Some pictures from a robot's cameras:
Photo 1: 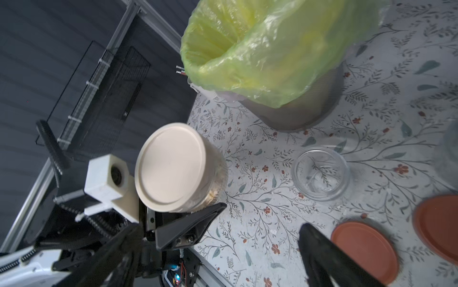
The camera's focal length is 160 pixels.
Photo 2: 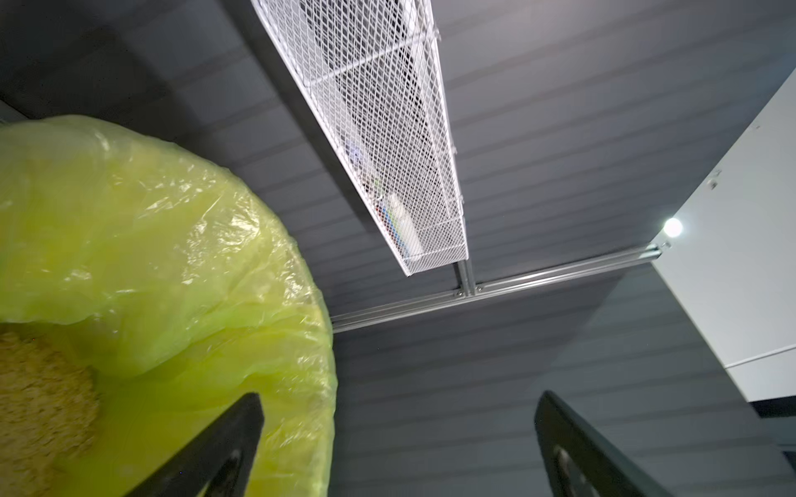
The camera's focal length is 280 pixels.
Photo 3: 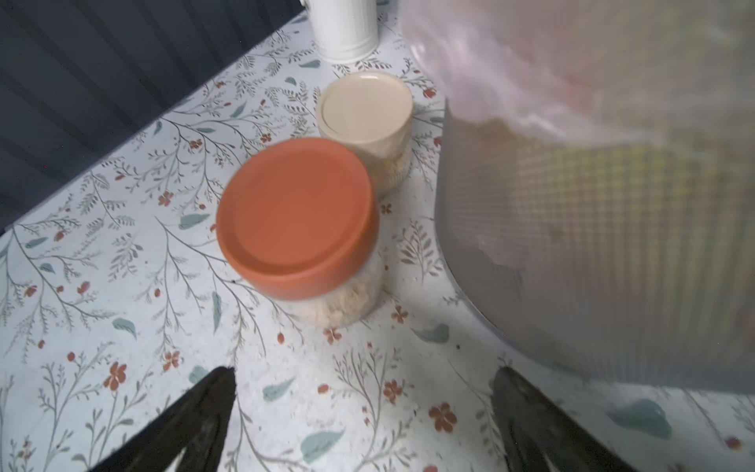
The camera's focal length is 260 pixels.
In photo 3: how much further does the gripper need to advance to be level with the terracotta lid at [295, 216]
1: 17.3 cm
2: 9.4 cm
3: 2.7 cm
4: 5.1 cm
4: 5.1 cm
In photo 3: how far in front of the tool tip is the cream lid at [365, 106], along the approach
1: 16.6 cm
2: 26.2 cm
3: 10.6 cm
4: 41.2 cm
1: 16.6 cm
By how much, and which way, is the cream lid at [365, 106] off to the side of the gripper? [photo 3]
Left by 0.2 cm.
